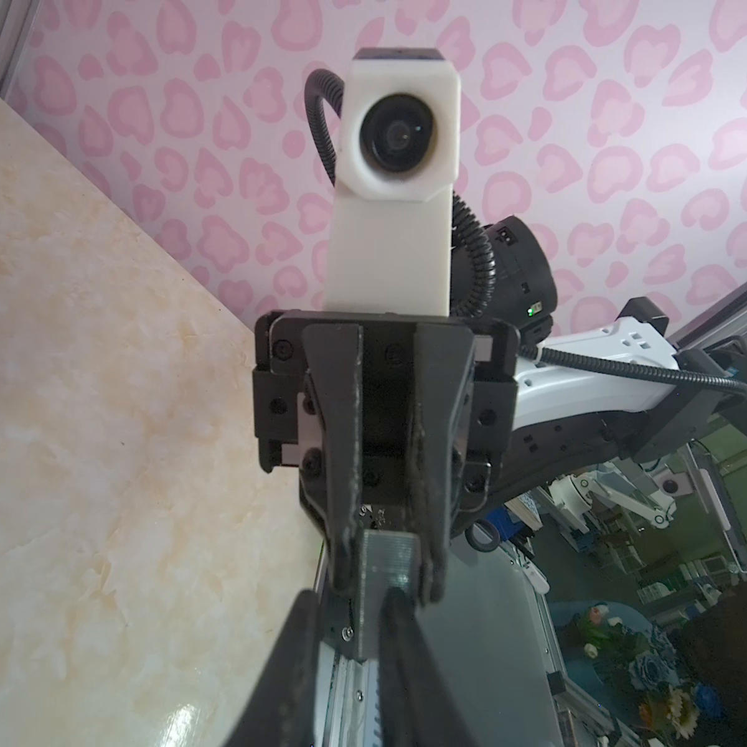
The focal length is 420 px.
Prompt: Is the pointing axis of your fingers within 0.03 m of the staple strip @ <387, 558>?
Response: yes

